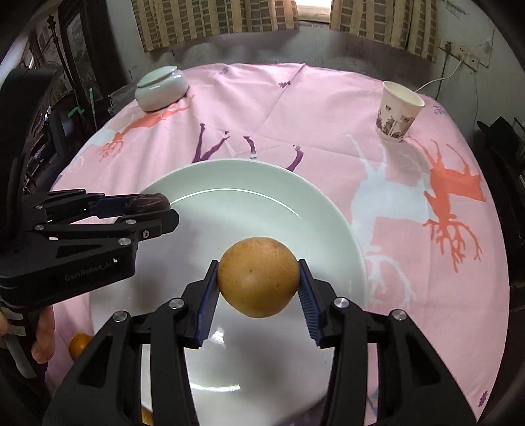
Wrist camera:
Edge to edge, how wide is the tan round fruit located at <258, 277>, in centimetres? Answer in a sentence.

Measured across, the tan round fruit located at <258, 277> comes to 4.5cm.

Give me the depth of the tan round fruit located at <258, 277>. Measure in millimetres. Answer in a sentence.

From where the picture was taken, the tan round fruit located at <258, 277> is about 97mm away.

